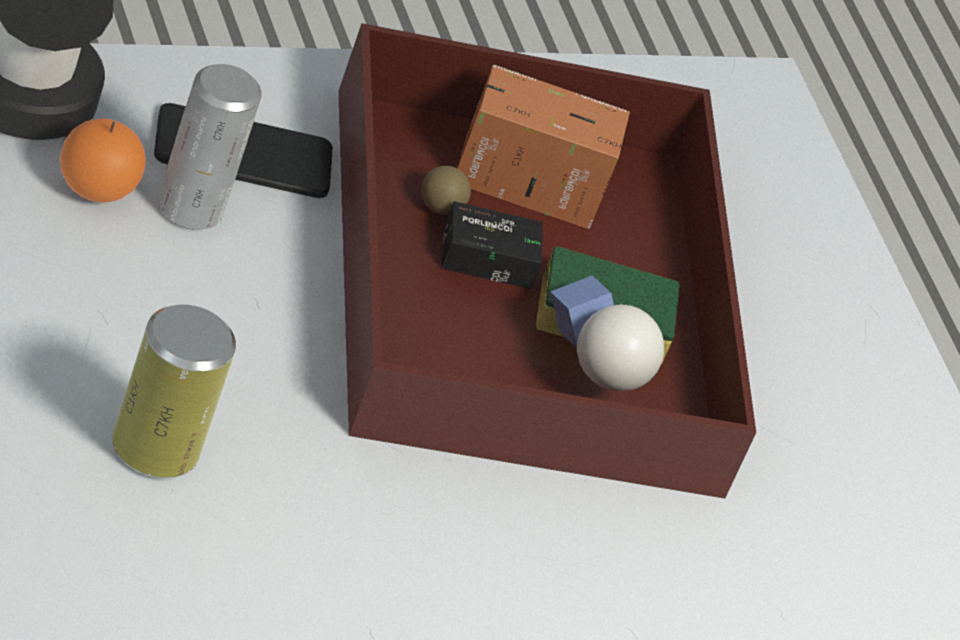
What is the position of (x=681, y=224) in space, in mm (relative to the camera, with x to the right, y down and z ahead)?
(167, -79, 3210)

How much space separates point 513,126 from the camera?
3.117 m

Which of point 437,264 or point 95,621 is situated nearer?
point 95,621

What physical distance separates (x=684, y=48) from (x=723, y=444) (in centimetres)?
181.8

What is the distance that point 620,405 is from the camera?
9.587 feet

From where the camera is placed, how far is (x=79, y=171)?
2996 millimetres

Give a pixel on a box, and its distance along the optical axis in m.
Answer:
[492, 245], 3.077 m

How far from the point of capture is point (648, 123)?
3.245 metres

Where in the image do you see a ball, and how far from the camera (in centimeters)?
[444, 189], 310.6 centimeters

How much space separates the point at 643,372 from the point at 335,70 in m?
0.441

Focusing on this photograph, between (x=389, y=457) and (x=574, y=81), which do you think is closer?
(x=389, y=457)

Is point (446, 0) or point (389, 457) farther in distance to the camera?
point (446, 0)

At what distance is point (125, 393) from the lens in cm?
282.1

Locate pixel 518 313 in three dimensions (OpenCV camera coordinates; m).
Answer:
(0.030, -0.005, 3.074)

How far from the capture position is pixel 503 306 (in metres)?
3.075

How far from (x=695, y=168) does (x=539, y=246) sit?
0.188 metres

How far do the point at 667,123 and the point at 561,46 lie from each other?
55.75 inches

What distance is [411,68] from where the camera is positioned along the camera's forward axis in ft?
10.471

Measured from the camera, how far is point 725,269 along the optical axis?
3.074m
